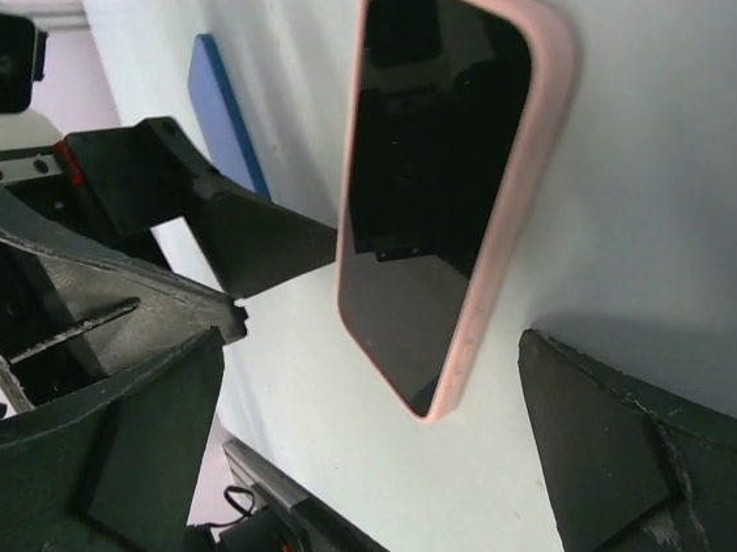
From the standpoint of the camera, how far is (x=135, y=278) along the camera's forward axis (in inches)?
6.34

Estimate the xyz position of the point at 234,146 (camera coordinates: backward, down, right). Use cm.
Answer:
(-31.7, -8.0, -8.3)

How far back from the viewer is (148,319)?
16.5cm

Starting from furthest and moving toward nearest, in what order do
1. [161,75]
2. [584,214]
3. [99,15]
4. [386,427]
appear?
[99,15] → [161,75] → [386,427] → [584,214]

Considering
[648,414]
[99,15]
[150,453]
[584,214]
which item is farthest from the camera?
[99,15]

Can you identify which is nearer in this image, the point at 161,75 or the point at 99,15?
the point at 161,75

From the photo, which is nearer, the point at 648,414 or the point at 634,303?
the point at 648,414

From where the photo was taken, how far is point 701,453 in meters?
0.065

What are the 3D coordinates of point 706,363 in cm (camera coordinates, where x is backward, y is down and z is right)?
(-10.8, 1.9, 7.3)

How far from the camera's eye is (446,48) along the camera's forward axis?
0.129m

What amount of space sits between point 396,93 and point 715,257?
9.5cm

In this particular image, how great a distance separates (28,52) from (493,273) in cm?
21.9

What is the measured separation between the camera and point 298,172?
0.866ft

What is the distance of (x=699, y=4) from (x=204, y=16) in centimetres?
30.0

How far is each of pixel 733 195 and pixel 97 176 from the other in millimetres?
235

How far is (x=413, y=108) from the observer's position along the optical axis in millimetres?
148

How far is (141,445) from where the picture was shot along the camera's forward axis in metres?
0.099

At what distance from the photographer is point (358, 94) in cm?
17.1

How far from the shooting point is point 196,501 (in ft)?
2.649

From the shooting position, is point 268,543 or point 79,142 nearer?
point 79,142

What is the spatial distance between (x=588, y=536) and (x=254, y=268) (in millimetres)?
196

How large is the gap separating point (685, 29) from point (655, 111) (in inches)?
0.60

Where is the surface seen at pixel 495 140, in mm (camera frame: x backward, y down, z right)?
(-124, -33, 31)
